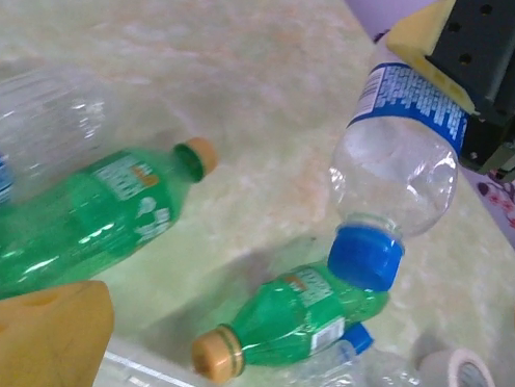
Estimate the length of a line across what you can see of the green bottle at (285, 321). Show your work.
True span ≈ 5.4 cm
Endpoints: (264, 284), (306, 357)
Span in the image = sqrt((306 - 264)^2 + (357 - 284)^2) = 84 px
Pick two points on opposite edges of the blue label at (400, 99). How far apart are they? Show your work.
True span ≈ 5.5 cm
Endpoints: (364, 89), (467, 118)
Span in the image = sqrt((467 - 364)^2 + (118 - 89)^2) = 107 px
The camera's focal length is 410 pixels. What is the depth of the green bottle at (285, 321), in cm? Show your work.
Distance = focal length * true span / span in the image = 410 * 5.4 / 84 = 26.4 cm
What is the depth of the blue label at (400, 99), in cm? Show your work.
Distance = focal length * true span / span in the image = 410 * 5.5 / 107 = 21.1 cm
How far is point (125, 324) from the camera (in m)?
0.255
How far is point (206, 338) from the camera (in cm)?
24.2
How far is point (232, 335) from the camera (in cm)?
24.9
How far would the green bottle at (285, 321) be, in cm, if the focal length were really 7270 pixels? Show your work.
Distance = focal length * true span / span in the image = 7270 * 5.4 / 84 = 467.4 cm
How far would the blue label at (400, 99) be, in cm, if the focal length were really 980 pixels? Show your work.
Distance = focal length * true span / span in the image = 980 * 5.5 / 107 = 50.4 cm
